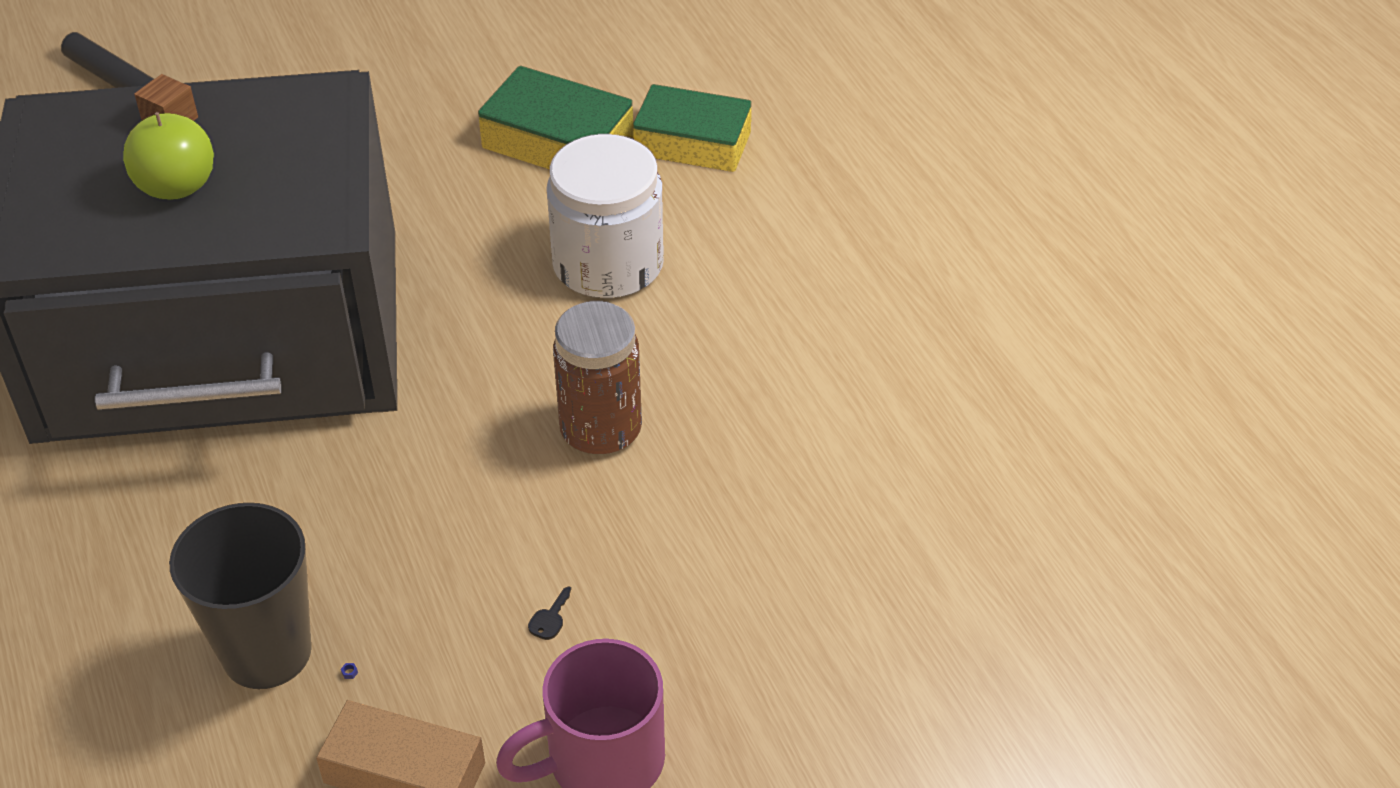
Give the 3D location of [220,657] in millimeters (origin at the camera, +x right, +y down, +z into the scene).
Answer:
(-310, 171, 1199)

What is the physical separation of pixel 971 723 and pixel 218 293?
1.912 feet

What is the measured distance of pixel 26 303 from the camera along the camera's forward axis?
1.26 meters

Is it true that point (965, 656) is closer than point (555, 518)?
Yes

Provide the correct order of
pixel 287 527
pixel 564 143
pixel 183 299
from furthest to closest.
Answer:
pixel 564 143
pixel 183 299
pixel 287 527

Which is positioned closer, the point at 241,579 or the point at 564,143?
the point at 241,579

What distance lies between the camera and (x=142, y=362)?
1.30m

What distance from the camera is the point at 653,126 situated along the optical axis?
5.125ft

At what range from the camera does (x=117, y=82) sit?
1635 mm

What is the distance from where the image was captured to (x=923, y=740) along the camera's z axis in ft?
3.91

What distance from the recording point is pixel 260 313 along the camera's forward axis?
4.214ft

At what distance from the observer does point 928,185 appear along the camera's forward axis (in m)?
1.56

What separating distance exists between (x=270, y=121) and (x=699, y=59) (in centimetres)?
45.9

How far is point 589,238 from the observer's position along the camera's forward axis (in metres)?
1.42

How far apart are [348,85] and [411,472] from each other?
29.9 centimetres

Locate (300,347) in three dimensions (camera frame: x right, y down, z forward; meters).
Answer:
(-0.283, -0.033, 1.313)

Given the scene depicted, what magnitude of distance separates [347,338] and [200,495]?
0.16 meters
